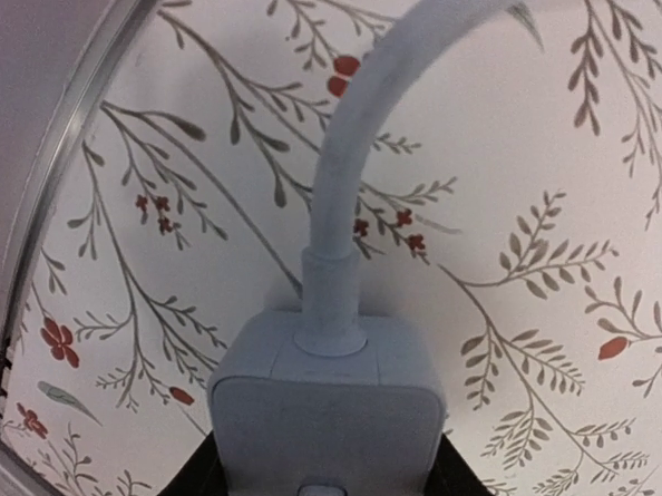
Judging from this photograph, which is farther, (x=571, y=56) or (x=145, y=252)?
(x=145, y=252)

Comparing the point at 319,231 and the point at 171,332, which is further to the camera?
the point at 171,332

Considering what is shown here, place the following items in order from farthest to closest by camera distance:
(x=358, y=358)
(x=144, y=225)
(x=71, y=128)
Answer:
1. (x=71, y=128)
2. (x=144, y=225)
3. (x=358, y=358)

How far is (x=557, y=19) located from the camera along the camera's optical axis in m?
0.067

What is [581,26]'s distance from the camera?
0.067m

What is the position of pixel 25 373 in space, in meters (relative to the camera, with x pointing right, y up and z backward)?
(-0.123, -0.052, -0.113)

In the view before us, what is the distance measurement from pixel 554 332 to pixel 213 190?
0.096 meters

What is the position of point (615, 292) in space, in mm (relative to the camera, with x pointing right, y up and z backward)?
(79, -13, -85)

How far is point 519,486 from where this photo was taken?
0.353 feet

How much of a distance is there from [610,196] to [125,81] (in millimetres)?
126

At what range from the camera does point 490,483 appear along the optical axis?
10.7cm

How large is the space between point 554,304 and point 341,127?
0.070 metres

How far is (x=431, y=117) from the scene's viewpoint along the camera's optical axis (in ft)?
0.254

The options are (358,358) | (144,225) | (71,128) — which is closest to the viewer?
(358,358)

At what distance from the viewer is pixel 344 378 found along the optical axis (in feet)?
0.210

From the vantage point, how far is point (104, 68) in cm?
12.0

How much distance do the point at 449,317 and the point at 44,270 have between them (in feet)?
0.398

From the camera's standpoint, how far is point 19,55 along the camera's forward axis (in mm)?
106

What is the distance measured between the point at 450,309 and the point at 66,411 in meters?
0.145

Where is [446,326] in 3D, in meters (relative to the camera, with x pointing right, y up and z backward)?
(0.029, -0.020, -0.091)

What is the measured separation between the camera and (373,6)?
71 mm

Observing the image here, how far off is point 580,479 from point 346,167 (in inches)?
5.68

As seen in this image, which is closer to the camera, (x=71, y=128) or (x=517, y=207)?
(x=517, y=207)
